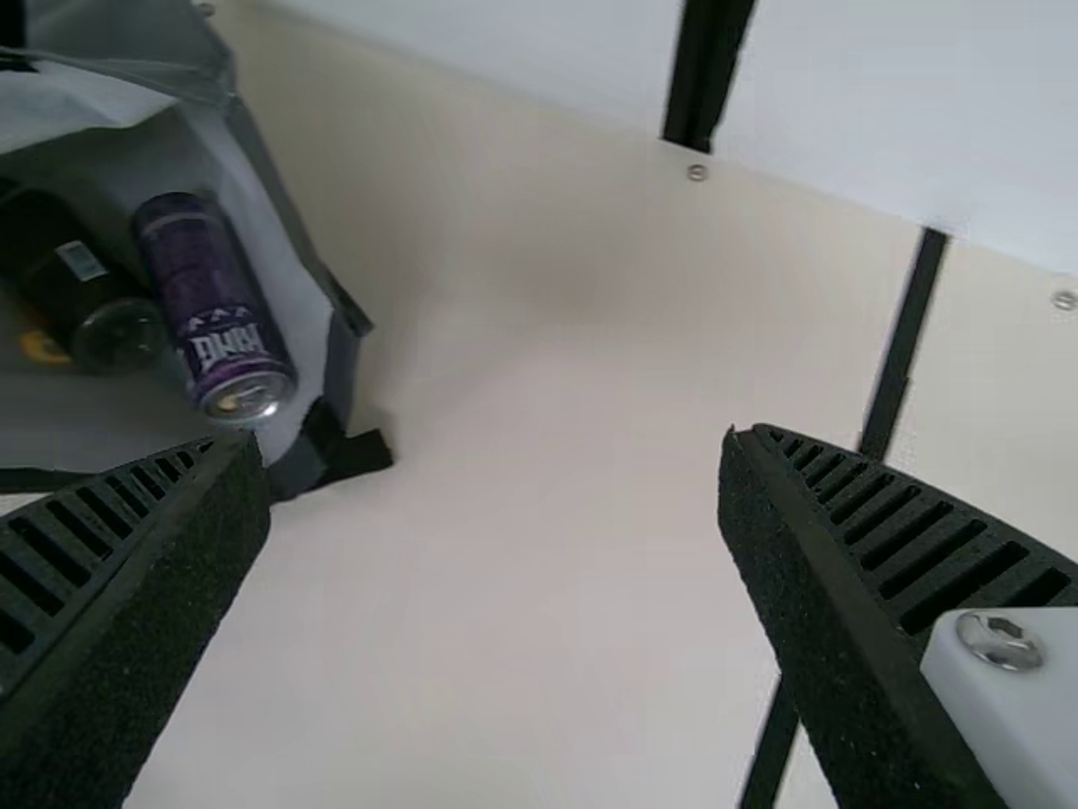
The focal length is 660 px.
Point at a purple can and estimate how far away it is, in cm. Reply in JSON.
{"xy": [229, 346], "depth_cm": 39.5}
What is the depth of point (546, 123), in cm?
50.0
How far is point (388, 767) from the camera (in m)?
0.362
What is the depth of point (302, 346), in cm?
41.2
